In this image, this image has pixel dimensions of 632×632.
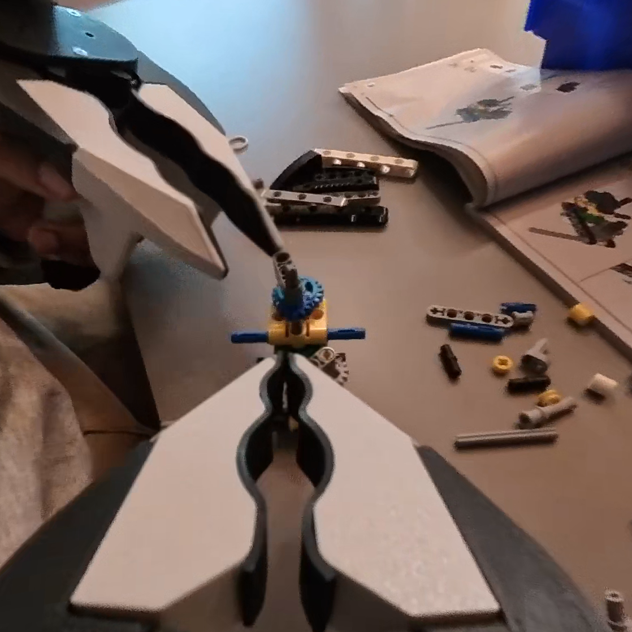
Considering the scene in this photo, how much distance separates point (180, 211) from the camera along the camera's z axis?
0.169 metres

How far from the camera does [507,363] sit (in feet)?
0.676

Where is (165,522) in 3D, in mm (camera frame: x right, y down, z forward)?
(-26, 35, 70)

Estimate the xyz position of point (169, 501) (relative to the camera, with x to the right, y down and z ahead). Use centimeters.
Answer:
(-2.6, 3.4, 7.5)

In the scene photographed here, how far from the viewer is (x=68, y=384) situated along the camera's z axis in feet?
0.761

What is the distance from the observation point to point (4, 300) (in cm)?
26.9

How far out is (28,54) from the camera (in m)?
0.189

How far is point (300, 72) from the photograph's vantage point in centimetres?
42.8

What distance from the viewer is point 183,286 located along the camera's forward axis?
0.847 feet

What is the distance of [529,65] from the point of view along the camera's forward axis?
0.404 metres

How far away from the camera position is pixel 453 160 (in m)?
0.286
